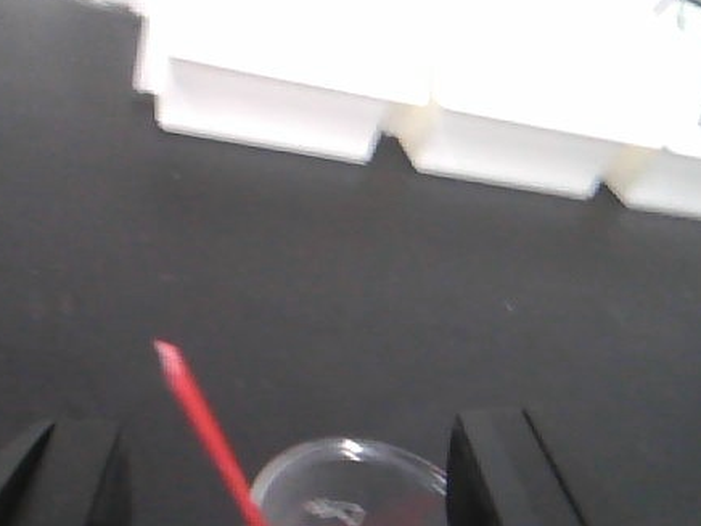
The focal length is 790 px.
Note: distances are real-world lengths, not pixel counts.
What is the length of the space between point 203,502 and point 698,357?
0.286 metres

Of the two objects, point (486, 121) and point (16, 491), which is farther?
point (486, 121)

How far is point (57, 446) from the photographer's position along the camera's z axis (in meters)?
0.099

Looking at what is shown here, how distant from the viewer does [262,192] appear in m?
0.430

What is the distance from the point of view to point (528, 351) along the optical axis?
1.254ft

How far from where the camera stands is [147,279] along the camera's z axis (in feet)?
1.107

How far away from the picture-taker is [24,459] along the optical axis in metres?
0.094

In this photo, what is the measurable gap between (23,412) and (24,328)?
4.3 cm

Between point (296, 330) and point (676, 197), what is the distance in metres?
0.343

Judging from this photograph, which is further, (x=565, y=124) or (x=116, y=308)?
(x=565, y=124)

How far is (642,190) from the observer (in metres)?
0.559

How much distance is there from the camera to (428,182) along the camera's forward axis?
501mm

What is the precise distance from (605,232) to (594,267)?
2.10 inches

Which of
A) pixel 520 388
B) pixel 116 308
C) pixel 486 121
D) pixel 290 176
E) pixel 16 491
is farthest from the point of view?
pixel 486 121

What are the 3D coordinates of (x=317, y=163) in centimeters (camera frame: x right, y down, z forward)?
(-2.0, -6.0, 47.7)

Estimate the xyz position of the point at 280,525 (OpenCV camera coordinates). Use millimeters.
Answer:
(-16, 61, 183)

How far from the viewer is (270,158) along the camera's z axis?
0.462 meters

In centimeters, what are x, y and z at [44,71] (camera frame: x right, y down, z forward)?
(-18.5, -11.6, 46.9)

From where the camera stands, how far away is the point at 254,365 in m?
0.313

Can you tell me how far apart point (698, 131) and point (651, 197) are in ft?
0.186

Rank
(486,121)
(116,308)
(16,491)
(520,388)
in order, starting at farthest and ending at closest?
1. (486,121)
2. (520,388)
3. (116,308)
4. (16,491)

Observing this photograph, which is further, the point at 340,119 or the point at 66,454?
the point at 340,119

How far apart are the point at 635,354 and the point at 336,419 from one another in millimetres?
182
